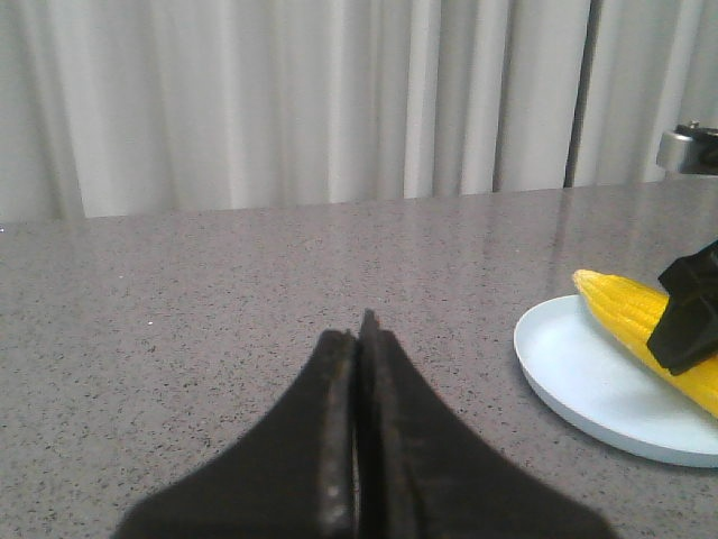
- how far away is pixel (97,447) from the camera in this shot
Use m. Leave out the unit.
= 0.340
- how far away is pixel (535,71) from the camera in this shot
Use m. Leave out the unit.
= 0.759
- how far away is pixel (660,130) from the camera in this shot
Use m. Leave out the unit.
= 0.820
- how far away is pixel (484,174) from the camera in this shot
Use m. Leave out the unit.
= 0.798
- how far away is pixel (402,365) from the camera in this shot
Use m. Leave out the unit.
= 0.102
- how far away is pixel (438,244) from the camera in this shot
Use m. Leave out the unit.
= 0.629
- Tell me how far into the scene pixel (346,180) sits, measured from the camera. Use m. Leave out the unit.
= 0.759
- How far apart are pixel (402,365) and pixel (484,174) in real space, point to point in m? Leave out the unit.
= 0.728
